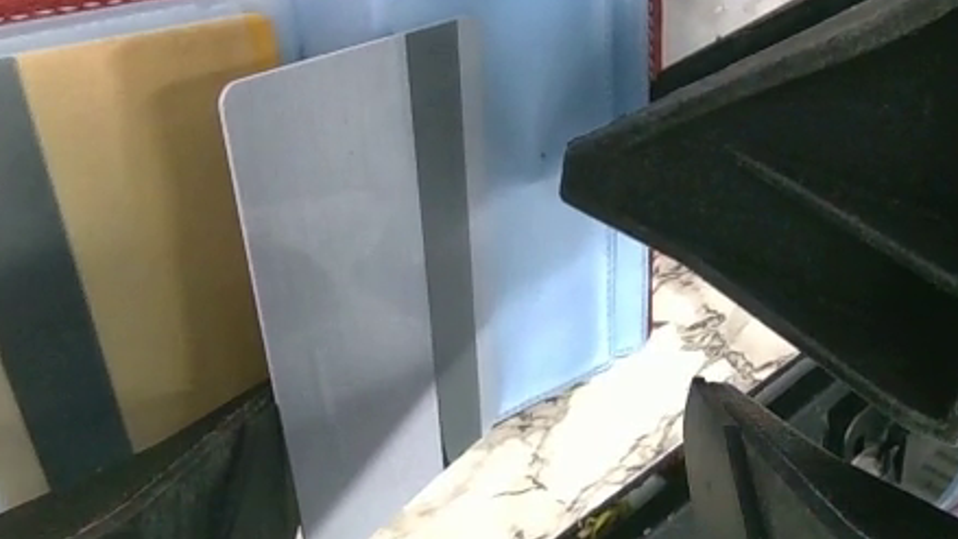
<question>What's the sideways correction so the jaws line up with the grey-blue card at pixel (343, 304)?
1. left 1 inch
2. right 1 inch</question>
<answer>1</answer>
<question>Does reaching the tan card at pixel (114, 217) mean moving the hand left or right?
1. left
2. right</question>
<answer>1</answer>
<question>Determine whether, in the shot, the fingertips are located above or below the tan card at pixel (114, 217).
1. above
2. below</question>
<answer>2</answer>
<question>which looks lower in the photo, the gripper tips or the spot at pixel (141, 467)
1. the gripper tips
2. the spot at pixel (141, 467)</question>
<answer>2</answer>
